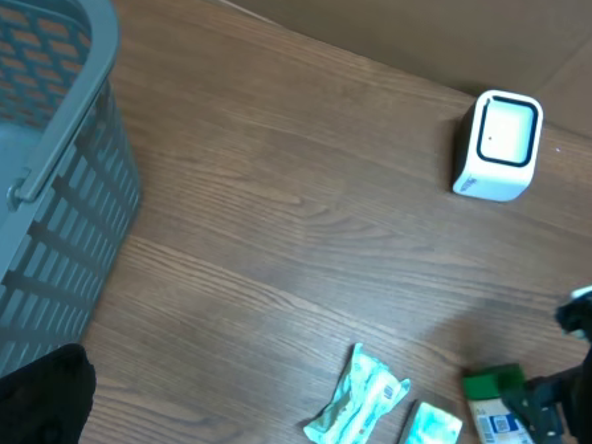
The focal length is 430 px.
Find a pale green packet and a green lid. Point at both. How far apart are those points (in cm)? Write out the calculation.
Pale green packet: pixel (370, 391), depth: about 47.6 cm
Green lid: pixel (502, 377), depth: about 46.3 cm
Difference across the image: about 14.3 cm
Depth difference = 47.6 - 46.3 = 1.3 cm
Distance = sqrt(difference across the image^2 + depth difference^2) = sqrt(14.3^2 + 1.3^2) = 14.4 cm
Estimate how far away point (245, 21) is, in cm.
65.3
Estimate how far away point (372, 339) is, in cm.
52.3
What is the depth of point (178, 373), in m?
0.489
